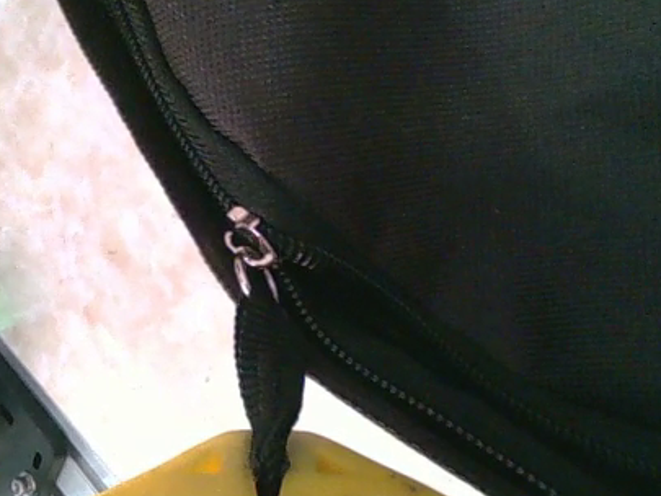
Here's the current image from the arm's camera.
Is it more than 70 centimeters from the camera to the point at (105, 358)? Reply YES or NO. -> NO
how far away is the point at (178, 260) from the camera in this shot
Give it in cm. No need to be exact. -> 29 centimeters
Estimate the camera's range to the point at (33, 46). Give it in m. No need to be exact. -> 0.34 meters
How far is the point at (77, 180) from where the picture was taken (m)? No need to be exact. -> 0.32 meters
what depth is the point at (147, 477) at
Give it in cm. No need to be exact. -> 8 centimeters
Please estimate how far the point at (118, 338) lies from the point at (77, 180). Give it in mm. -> 85 millimeters
